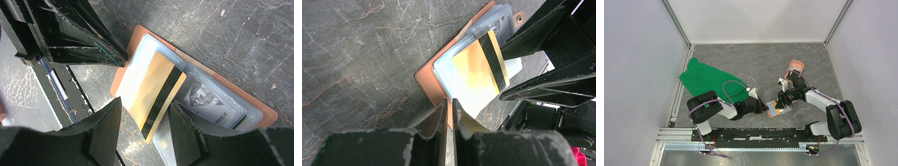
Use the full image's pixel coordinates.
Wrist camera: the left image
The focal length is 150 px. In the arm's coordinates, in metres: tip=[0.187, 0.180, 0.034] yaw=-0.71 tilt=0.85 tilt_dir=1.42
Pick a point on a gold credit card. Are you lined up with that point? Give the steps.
Gold credit card: pixel (152, 93)
Going straight down, the gripper lands at: (150, 97)
Gap right in the picture ≈ 0.002 m
Gap up in the picture ≈ 0.004 m
Picture right, in the arm's axes = (cos(yaw), sin(yaw)) = (cos(-0.71), sin(-0.71)) = (0.758, -0.652)
Picture up, in the arm's axes = (-sin(yaw), cos(yaw)) = (0.652, 0.758)
Move = gap right × picture right + gap up × picture up = 0.002 × (0.758, -0.652) + 0.004 × (0.652, 0.758) = (0.004, 0.002) m
Goal = tip + move = (0.187, 0.180) + (0.004, 0.002) = (0.191, 0.182) m
Length of the move = √(0.004² + 0.002²) = 0.004 m
Lined up (within 0.02 m)? 0.004 < 0.02, so yes
